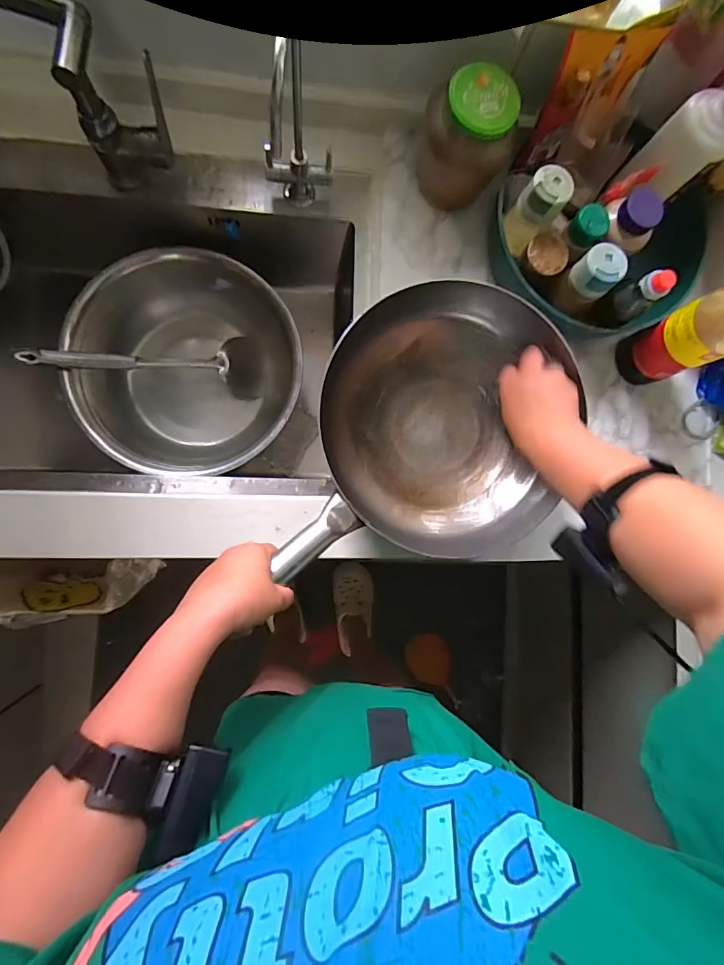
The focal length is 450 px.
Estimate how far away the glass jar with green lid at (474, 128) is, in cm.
56.3
